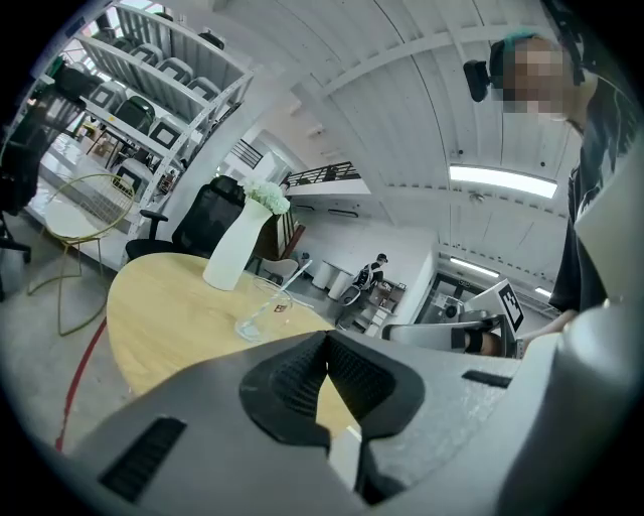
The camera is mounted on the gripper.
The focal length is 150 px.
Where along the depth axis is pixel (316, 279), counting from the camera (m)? 4.138 m
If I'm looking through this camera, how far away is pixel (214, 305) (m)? 0.264 m
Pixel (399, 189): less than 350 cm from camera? yes
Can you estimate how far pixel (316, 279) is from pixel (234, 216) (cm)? 323.4 cm
